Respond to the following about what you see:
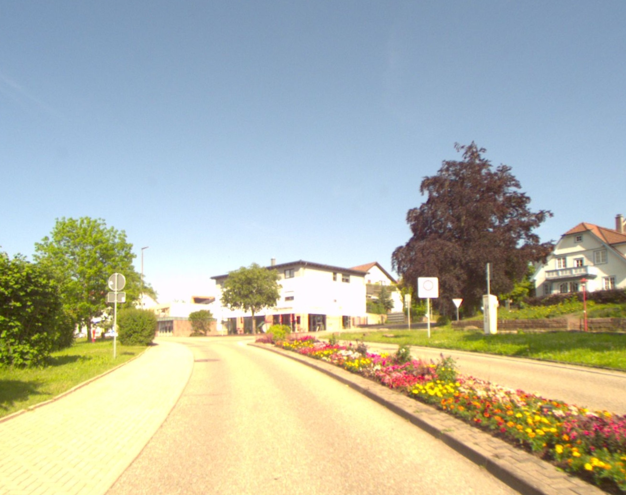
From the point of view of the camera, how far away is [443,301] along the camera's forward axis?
47.0 metres

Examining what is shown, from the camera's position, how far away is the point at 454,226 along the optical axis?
4241cm

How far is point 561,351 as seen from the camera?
46.3 feet

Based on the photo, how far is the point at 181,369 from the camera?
44.3 ft

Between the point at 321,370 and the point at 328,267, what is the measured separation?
154ft

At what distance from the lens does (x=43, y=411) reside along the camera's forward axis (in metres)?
6.61

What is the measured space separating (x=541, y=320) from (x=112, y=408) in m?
33.0

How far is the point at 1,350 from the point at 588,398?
1254 centimetres

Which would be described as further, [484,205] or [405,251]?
[405,251]

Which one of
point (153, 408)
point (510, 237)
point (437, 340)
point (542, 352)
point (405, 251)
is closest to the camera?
point (153, 408)

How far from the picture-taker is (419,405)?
677 cm

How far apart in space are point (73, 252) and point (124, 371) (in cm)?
3305

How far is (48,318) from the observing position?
10884mm

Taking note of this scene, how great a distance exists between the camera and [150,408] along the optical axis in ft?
24.7

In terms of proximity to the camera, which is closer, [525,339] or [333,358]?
[333,358]

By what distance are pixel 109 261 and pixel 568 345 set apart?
3324 centimetres

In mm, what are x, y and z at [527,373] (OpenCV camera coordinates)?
(5580, 3377, 11613)

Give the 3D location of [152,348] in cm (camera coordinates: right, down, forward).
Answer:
(-880, 549, 2222)

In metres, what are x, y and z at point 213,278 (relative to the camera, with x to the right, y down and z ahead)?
(-15.83, 5.08, 66.73)

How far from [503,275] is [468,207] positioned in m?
6.91

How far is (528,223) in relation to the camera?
41.4 meters

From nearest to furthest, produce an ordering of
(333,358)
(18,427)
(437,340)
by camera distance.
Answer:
(18,427) → (333,358) → (437,340)

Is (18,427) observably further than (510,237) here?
No
